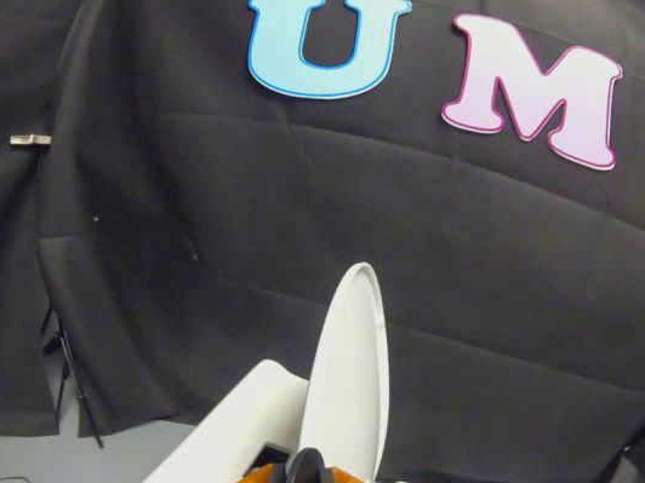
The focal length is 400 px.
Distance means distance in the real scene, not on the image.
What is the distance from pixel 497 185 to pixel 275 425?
61.8 cm

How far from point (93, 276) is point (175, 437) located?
591mm

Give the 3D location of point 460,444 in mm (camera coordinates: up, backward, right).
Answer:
(-557, -814, 352)

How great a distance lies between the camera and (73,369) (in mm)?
919

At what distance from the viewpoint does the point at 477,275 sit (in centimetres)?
74.3

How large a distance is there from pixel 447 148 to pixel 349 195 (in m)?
0.220

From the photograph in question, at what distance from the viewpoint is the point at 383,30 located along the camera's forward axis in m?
0.698

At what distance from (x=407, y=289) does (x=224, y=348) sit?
46.6cm

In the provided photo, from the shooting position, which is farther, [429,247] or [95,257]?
[95,257]

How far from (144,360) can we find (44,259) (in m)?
0.434

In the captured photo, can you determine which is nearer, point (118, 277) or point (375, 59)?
point (375, 59)

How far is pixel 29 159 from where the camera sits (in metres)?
0.796

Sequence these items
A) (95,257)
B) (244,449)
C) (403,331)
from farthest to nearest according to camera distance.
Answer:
(95,257) > (403,331) > (244,449)

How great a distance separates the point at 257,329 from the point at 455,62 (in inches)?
31.06

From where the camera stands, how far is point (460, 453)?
0.820 m

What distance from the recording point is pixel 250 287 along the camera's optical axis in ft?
2.813

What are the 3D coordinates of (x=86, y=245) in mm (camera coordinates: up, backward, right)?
(16, -919, -615)

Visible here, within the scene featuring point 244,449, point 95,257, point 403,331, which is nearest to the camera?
point 244,449

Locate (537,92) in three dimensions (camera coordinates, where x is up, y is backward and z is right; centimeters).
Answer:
(36.3, -65.7, 42.0)

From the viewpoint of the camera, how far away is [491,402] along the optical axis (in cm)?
77.6

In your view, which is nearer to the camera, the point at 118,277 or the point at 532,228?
the point at 532,228

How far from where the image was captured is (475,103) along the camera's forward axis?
2.274 ft

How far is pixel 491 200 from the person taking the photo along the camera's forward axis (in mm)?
716
